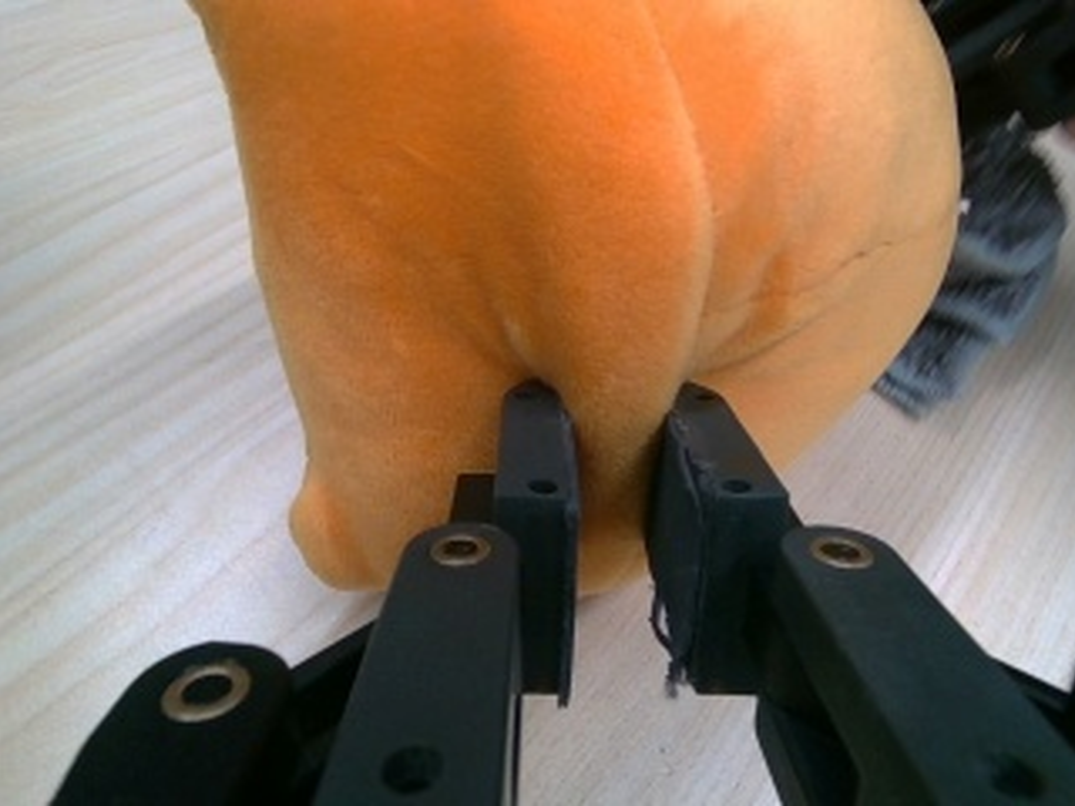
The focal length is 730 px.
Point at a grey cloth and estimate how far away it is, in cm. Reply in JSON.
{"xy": [1016, 219], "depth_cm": 17.4}
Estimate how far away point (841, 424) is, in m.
0.189
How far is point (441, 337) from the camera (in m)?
0.094
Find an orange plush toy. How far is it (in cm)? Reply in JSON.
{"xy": [606, 196], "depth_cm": 8.0}
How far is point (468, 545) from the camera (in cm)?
7.2
